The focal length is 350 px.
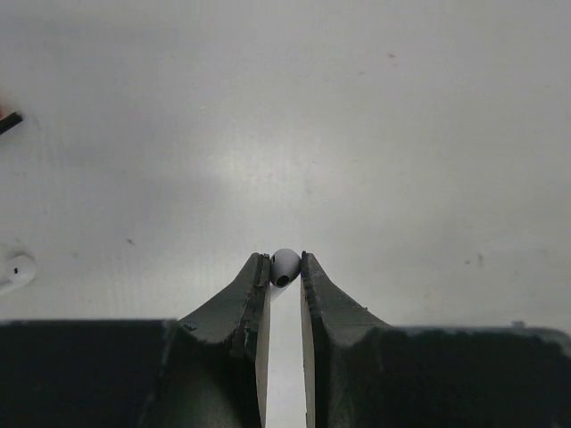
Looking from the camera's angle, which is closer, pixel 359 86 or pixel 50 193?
pixel 50 193

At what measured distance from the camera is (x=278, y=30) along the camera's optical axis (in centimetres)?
23.8

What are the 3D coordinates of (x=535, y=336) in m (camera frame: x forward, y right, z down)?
(0.033, 0.024, 0.011)

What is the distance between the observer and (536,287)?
0.381m

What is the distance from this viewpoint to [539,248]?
0.368m

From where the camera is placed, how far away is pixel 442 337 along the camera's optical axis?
0.032 m

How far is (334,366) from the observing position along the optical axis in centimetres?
4.7

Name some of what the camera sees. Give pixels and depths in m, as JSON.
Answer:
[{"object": "white earbud", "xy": [285, 262], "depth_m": 0.139}]

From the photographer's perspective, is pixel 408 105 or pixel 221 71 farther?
pixel 408 105

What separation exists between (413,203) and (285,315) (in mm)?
146

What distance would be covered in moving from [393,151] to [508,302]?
227mm

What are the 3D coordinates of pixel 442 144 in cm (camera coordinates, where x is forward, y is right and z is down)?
(30.0, 13.4, -6.3)

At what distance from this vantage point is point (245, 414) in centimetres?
7.3

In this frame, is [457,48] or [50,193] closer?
[50,193]

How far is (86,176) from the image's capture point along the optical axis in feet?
0.730

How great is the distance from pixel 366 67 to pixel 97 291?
25.3 centimetres

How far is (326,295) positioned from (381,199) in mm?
213

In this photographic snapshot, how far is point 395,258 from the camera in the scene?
31.2 cm
